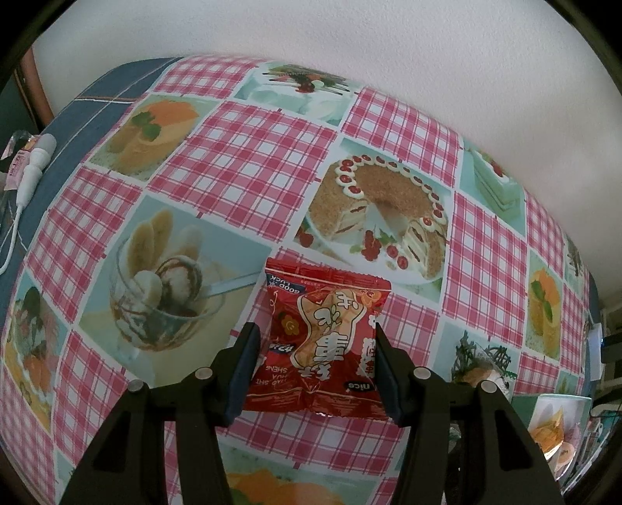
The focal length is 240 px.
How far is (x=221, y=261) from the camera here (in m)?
0.144

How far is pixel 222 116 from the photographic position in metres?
0.184

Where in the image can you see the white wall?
[349,47]

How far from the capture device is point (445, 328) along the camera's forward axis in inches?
5.94

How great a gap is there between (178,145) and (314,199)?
0.135 metres

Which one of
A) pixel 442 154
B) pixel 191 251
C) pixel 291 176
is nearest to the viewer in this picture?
pixel 191 251

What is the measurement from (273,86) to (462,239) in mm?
238

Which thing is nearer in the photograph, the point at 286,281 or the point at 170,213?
the point at 286,281

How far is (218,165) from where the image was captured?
16.7 cm

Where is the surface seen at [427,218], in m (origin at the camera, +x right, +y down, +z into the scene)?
(0.098, -0.040, 0.179)

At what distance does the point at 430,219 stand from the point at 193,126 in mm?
232

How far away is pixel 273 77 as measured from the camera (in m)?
0.196

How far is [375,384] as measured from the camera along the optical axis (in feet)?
0.307

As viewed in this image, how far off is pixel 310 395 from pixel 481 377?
14.9cm

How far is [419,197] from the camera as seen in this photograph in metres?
0.184

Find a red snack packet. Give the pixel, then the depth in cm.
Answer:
(318, 342), 10.1 cm

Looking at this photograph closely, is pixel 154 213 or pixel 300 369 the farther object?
pixel 154 213

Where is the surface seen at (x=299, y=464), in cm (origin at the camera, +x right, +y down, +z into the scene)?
(-0.6, 11.9, 10.8)

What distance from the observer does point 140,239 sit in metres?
0.139
